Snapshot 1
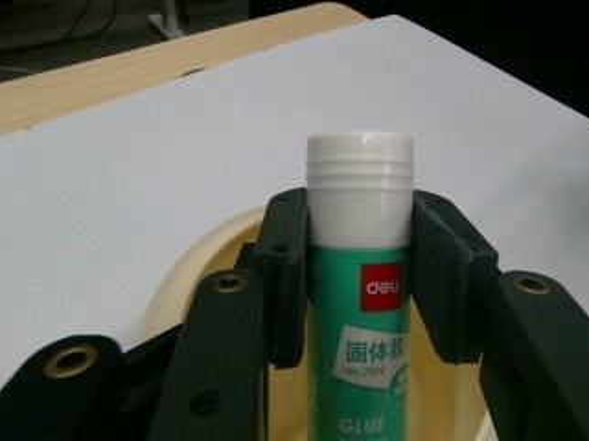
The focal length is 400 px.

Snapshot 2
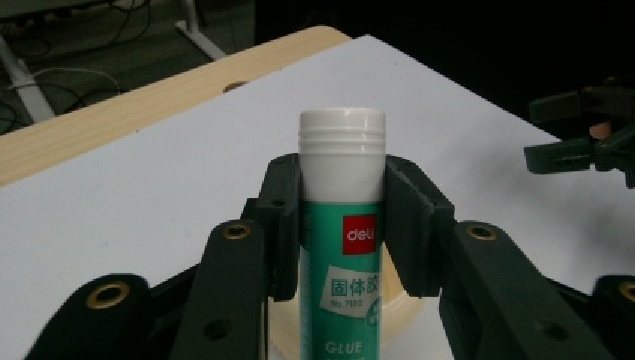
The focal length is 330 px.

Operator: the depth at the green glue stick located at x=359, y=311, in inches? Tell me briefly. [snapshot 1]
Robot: Somewhere near 3.6 in.
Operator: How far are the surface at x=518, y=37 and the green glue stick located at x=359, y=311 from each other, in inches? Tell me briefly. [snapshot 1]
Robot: Roughly 30.5 in in a straight line.
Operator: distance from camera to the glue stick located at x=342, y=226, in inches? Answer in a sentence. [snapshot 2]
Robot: It's 3.7 in away.
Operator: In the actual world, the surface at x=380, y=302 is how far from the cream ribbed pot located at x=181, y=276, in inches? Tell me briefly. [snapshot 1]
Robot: Close to 1.8 in.
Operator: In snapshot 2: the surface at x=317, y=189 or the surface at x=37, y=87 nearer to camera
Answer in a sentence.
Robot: The surface at x=317, y=189 is the nearer one.
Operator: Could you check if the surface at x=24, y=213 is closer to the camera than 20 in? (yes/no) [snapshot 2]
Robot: Yes.
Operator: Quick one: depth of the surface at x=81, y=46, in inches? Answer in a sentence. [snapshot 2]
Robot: That's 58.3 in.
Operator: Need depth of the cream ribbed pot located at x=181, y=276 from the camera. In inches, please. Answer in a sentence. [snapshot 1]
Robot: The depth is 3.8 in.
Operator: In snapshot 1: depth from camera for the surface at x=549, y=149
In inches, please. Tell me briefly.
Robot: About 12.5 in.
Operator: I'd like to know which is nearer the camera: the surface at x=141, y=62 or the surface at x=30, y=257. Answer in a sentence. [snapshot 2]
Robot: It's the surface at x=30, y=257.
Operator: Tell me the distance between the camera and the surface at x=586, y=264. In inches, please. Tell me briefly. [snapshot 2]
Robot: Roughly 12.0 in from the viewpoint.
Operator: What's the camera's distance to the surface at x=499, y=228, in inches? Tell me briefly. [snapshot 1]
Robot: Looks like 10.1 in.
